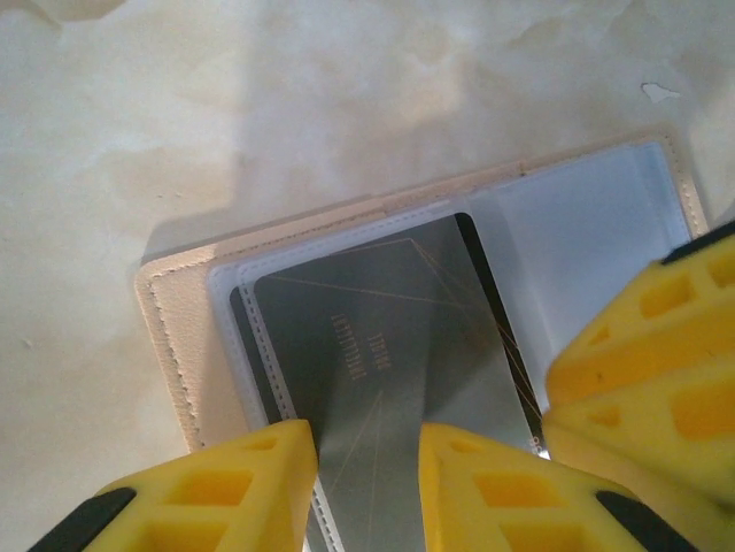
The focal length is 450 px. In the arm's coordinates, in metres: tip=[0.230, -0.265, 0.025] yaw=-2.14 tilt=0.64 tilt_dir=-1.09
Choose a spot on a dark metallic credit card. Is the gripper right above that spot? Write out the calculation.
Dark metallic credit card: pixel (391, 334)
Where the gripper would land: (349, 434)
Gap right in the image ≈ 0.011 m
Gap up in the image ≈ 0.022 m
Image right, in the arm's axes = (cos(yaw), sin(yaw)) = (cos(-2.14), sin(-2.14)) = (-0.539, -0.842)
Image up, in the arm's axes = (-sin(yaw), cos(yaw)) = (0.842, -0.539)
Move = gap right × image right + gap up × image up = 0.011 × (-0.539, -0.842) + 0.022 × (0.842, -0.539) = (0.013, -0.021) m
Target = tip + move = (0.230, -0.265) + (0.013, -0.021) = (0.243, -0.286) m
Length of the move = √(0.013² + (-0.021)²) = 0.025 m
Lined up (within 0.02 m)? 0.025 ≥ 0.02, so no
